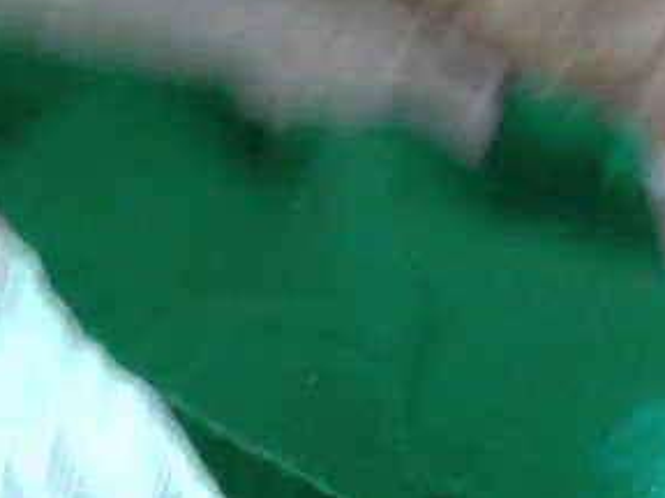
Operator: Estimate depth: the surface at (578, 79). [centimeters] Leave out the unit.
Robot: 59.5
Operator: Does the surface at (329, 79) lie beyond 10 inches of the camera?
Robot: Yep.
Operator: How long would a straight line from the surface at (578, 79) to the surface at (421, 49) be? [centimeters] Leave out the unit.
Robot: 13.6
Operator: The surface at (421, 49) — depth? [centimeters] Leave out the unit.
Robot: 52.2
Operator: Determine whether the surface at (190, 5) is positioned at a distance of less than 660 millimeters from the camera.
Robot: Yep.
